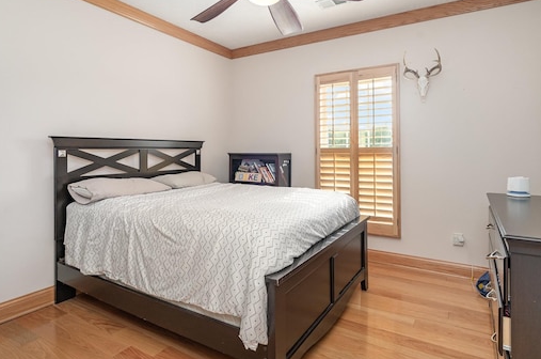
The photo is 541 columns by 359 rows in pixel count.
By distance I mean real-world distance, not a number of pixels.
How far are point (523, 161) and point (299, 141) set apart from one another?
229 cm

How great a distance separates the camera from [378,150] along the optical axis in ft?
11.4

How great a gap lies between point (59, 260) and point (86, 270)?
48 cm

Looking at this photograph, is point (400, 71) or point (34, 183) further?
point (400, 71)

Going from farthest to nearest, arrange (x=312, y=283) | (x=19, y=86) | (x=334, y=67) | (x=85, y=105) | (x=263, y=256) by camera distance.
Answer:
(x=334, y=67), (x=85, y=105), (x=19, y=86), (x=312, y=283), (x=263, y=256)

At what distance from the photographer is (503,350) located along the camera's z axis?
1.45 metres

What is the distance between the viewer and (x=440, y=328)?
2.25 meters

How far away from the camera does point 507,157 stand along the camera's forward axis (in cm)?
290

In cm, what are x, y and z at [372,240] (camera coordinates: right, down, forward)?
(116, 68, 362)

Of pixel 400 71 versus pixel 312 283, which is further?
pixel 400 71

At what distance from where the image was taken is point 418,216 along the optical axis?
3.34 m

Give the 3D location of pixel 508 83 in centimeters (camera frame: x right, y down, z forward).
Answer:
(218, -88, 284)

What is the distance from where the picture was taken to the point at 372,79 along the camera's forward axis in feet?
11.4

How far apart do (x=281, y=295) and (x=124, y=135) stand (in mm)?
2447

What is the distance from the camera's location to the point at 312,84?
3.90 m

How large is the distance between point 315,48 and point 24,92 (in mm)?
2972

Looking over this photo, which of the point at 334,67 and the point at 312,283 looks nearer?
the point at 312,283

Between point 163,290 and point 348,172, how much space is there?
2430 millimetres

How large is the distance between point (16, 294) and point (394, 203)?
11.3 ft

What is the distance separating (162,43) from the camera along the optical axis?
3526 millimetres

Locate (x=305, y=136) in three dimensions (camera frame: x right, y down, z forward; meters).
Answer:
(0.45, -0.55, 4.00)

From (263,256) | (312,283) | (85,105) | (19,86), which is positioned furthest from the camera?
(85,105)

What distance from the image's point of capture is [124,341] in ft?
7.09
